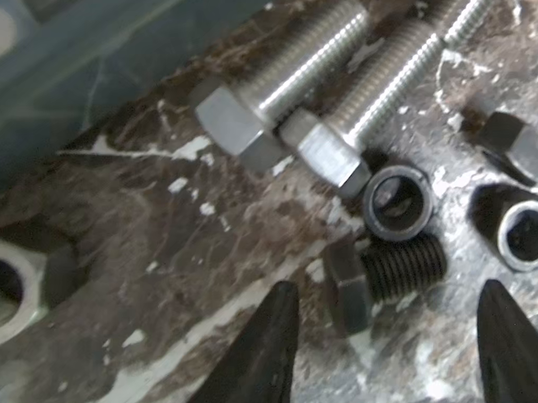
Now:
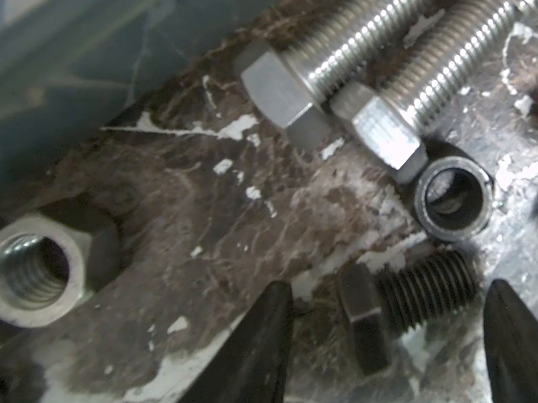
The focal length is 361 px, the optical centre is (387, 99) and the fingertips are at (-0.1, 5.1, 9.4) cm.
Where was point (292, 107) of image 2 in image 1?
[243, 136]
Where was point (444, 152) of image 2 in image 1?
[388, 164]
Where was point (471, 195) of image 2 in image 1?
[414, 201]
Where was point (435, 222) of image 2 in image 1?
[384, 225]
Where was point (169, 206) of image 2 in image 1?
[124, 224]
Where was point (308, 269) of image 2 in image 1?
[261, 278]
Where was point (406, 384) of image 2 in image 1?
[354, 380]
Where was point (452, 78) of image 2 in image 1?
[388, 103]
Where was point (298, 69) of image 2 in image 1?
[249, 101]
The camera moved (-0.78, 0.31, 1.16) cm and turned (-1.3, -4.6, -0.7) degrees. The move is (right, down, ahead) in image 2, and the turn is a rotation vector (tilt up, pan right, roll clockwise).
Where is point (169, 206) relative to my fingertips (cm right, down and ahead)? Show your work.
Match in image 1: (124, 224)
Lens distortion: small
Without the rotation = (124, 224) rotated by (1.3, 4.6, 0.7) degrees = (166, 206)
Parallax in x = 166 - 169 = -3 px, too small to triangulate
Depth ~ 9.7 cm
Right of the camera ~ -5.9 cm
Down from the camera ~ 2.7 cm
From the fingertips = (right, down, depth) - fingertips = (-5.9, 2.7, 9.7) - (-0.1, 5.1, 9.4) = (-5.8, -2.4, 0.3) cm
Is that point where the fingertips would close? no
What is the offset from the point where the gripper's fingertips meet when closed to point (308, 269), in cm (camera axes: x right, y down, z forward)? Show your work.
Match in image 1: (261, 278)
Lens distortion: small, but non-square pixels can throw off triangulation
Depth ~ 9.9 cm
Right of the camera ~ -2.2 cm
Down from the camera ~ 4.4 cm
From the fingertips = (right, down, depth) - fingertips = (-2.2, 4.4, 9.9) - (-0.1, 5.1, 9.4) = (-2.1, -0.7, 0.5) cm
Is that point where the fingertips would close? maybe
